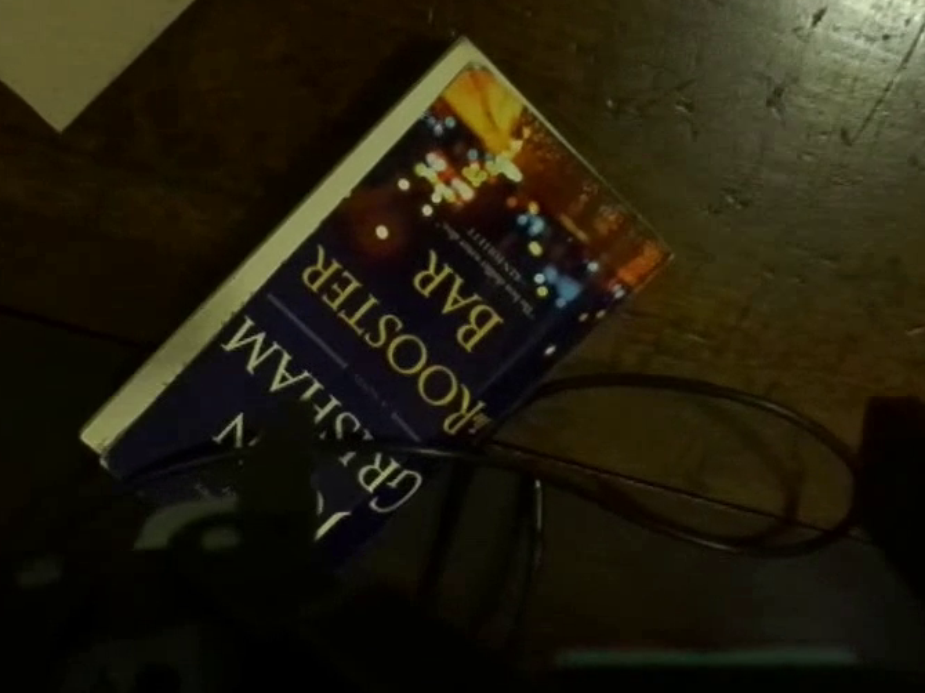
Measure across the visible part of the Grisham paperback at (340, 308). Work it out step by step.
Physical span ≈ 9.9 cm
Edge pixels: (270, 235), (470, 442)
Apparent span = sqrt((470 - 270)^2 + (442 - 235)^2) = 288 px
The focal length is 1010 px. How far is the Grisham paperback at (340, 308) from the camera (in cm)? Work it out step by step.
Depth = focal length * physical span / apparent span = 1010 * 9.9 / 288 = 34.7 cm
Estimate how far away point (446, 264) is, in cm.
33.9
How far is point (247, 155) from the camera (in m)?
0.358
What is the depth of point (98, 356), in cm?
37.6
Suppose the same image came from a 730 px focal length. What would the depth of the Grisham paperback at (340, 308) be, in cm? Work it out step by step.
Depth = focal length * physical span / apparent span = 730 * 9.9 / 288 = 25.1 cm
